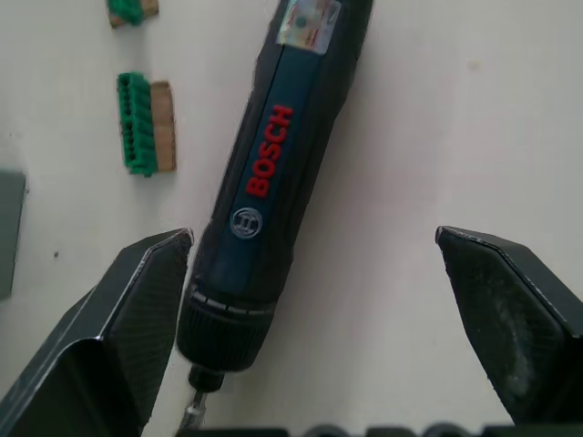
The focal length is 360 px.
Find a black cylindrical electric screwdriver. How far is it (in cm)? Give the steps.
Pixel: (308, 58)
Opposite edges: (224, 176), (307, 203)
Size in pixels = √((307 - 224)² + (203 - 176)²) = 87 px
Physical size ≈ 3.3 cm
Depth = focal length · physical size / size in pixels = 360 · 3.3 / 87 = 13.7 cm
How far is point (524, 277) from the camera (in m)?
0.068
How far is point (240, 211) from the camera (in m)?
0.129
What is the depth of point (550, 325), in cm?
6.0
